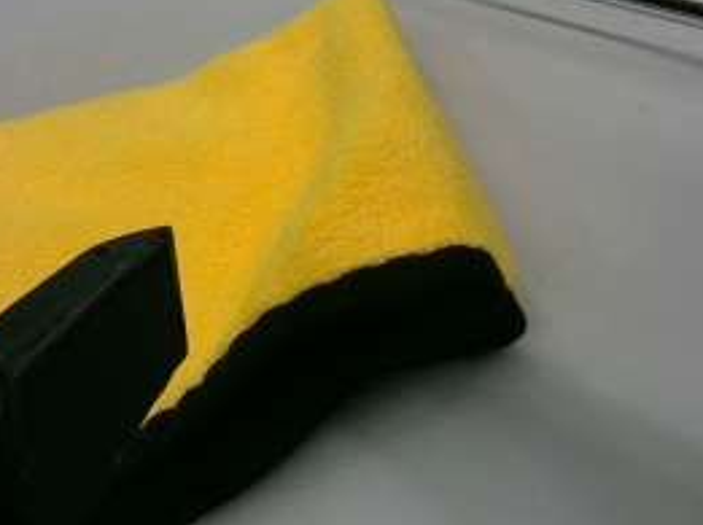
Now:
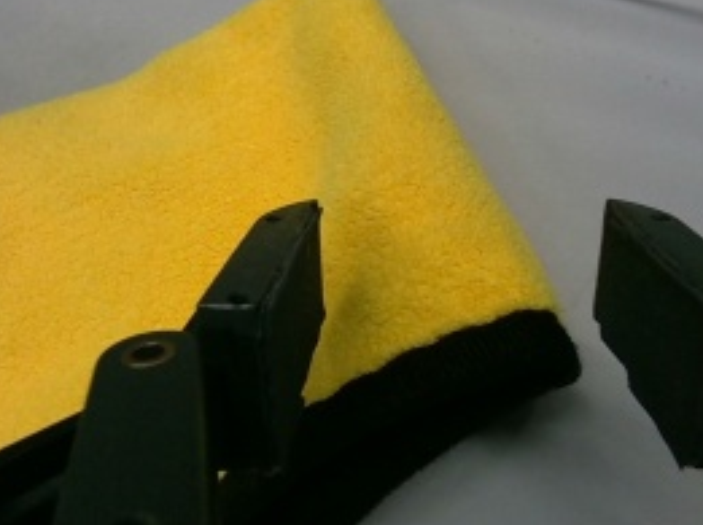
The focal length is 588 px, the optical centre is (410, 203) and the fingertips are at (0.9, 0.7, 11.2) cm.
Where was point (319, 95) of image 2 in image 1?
[334, 93]
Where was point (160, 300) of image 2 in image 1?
[183, 248]
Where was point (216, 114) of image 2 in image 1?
[249, 108]
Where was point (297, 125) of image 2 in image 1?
[314, 118]
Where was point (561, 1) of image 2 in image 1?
[562, 39]
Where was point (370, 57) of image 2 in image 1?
[373, 57]
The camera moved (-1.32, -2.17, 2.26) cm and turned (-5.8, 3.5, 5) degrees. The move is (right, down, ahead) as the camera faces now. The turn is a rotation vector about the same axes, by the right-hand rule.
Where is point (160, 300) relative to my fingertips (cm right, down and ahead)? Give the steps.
In image 1: (183, 248)
Lens distortion: small
Without the rotation = (183, 248) rotated by (5.8, -3.5, -5) degrees = (144, 210)
Parallax in y = 210 - 300 = -90 px
Pixels from centre = 210 - 203 = 7 px
Depth = (focal length * move down - pixels from centre * move ahead) / parallax = (588 * (-2.17) - 7 * 2.26) / (-90) = (-1275.96 - 15.82) / (-90) = -1291.78 / (-90) = 14.4 cm
Right of the camera = (x - centre x) * depth / focal length = (160 - 410) * 14.4 / 588 = -6.1 cm
Down from the camera = (y - centre y) * depth / focal length = (300 - 203) * 14.4 / 588 = 2.4 cm
Offset = (right, down, depth) - fingertips = (-6.1, 2.4, 14.4) - (0.9, 0.7, 11.2) = (-7.0, 1.7, 3.2) cm
Would the fingertips close on that exact spot? no
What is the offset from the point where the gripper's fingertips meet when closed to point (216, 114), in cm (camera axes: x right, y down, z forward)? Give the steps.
In image 1: (249, 108)
Lens distortion: small
Without the rotation = (249, 108) rotated by (5.8, -3.5, -5) degrees = (195, 60)
Parallax in y = 60 - 114 = -54 px
Pixels from centre = 60 - 203 = -143 px
Depth = (focal length * move down - pixels from centre * move ahead) / parallax = (588 * (-2.17) - (-143) * 2.26) / (-54) = (-1275.96 - (-323.18)) / (-54) = -952.78 / (-54) = 17.6 cm
Right of the camera = (x - centre x) * depth / focal length = (216 - 410) * 17.6 / 588 = -5.8 cm
Down from the camera = (y - centre y) * depth / focal length = (114 - 203) * 17.6 / 588 = -2.7 cm
Offset = (right, down, depth) - fingertips = (-5.8, -2.7, 17.6) - (0.9, 0.7, 11.2) = (-6.7, -3.4, 6.4) cm
Would the fingertips close on that exact spot? no
